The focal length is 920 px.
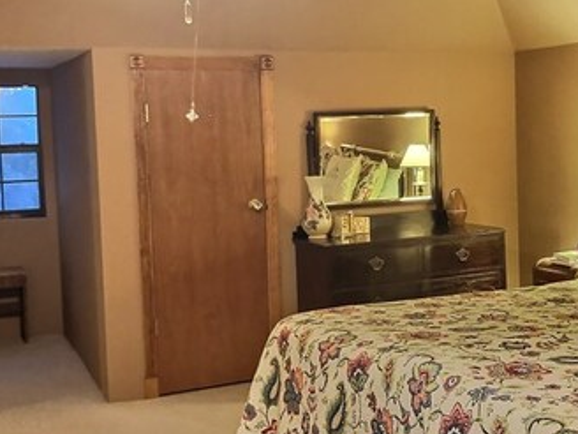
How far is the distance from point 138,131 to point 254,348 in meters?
1.38

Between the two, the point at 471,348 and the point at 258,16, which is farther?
the point at 258,16

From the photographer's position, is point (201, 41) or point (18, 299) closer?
point (201, 41)

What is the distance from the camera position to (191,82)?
505 cm

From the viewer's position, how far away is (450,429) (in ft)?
8.32

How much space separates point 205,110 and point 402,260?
135 cm

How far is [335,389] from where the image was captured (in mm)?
3174

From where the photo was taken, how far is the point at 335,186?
5.41 meters

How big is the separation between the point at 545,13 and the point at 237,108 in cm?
185

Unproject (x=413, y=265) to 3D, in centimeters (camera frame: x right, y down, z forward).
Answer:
(69, 27, 507)

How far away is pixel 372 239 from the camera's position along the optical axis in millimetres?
5183

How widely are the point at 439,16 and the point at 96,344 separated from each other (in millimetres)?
2730

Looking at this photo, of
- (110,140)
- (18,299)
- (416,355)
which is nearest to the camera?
(416,355)

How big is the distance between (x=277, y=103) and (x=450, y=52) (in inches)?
46.7

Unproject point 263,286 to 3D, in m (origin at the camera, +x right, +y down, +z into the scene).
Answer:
(-0.14, 0.39, 5.30)

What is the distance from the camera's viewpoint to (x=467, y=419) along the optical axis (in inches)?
97.6

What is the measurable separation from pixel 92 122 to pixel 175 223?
0.68m

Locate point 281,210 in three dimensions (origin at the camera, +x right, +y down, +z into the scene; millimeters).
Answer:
(-42, -36, 5327)

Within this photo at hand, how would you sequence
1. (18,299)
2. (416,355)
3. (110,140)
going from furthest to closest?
(18,299) > (110,140) > (416,355)

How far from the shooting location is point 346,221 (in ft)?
16.8

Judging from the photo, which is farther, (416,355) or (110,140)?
(110,140)

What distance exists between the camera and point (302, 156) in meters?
5.36

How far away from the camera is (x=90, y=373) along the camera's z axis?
18.3ft
